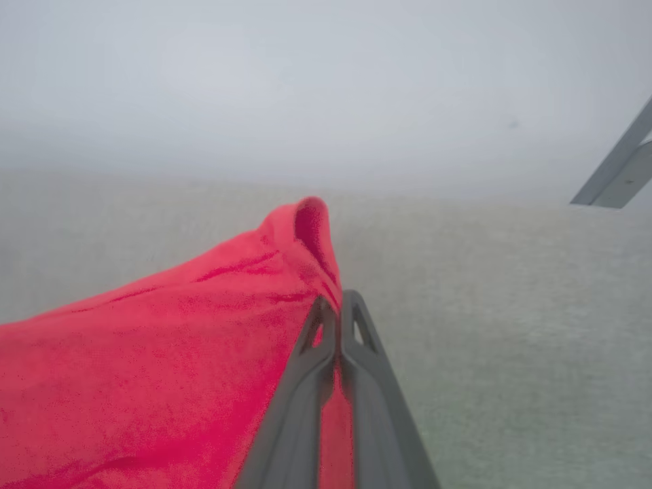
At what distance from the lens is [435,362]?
0.21 m

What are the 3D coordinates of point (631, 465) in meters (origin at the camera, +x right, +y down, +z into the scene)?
(0.165, 0.120, 0.172)

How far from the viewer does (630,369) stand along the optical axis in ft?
0.65

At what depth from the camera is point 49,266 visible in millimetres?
292

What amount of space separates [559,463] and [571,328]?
0.266 feet

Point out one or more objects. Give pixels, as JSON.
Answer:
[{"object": "bracket", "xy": [636, 169]}]

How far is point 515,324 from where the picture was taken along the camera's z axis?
0.22m

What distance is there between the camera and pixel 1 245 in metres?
0.32

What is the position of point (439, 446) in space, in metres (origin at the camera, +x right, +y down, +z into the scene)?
(0.063, 0.113, 0.185)

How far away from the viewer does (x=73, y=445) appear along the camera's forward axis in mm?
176

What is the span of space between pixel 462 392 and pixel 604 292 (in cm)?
12.4

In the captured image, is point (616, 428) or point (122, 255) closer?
point (616, 428)

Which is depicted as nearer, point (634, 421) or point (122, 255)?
point (634, 421)

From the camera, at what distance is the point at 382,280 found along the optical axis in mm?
240

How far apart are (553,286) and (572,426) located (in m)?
0.09

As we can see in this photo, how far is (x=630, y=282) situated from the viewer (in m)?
0.23
